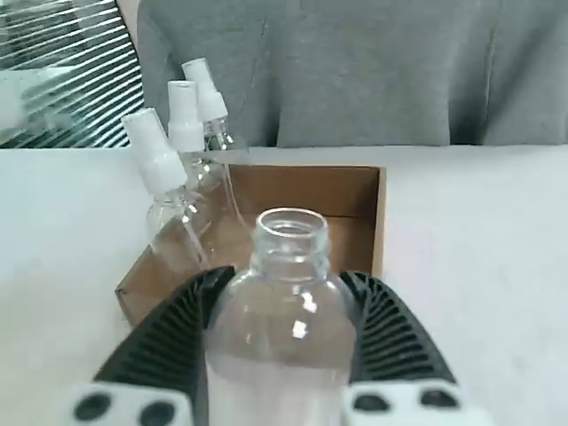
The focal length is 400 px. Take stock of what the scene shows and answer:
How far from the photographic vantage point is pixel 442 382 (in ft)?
0.257

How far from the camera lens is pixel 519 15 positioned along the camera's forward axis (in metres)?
0.354

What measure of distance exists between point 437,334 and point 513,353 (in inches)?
1.70

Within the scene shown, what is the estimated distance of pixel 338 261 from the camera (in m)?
0.315

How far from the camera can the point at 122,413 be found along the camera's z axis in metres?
0.068

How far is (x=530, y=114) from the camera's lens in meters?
0.402

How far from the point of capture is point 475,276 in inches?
11.40

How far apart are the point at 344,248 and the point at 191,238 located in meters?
0.139

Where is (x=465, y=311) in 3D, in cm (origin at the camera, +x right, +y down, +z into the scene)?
(11.4, 6.5, 26.6)

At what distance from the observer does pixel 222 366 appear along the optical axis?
10.5cm

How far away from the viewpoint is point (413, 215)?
0.355 metres

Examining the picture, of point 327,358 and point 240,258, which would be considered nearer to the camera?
point 327,358

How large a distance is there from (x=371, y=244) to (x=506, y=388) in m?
0.138

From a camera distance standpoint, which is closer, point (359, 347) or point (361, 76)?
point (359, 347)

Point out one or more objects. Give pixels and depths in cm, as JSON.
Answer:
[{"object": "open bottle", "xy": [288, 336], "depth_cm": 10.4}]

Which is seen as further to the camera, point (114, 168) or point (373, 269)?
point (114, 168)

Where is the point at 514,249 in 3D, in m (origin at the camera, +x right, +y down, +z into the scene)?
(0.170, 0.028, 0.308)

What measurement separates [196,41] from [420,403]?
46.6 cm
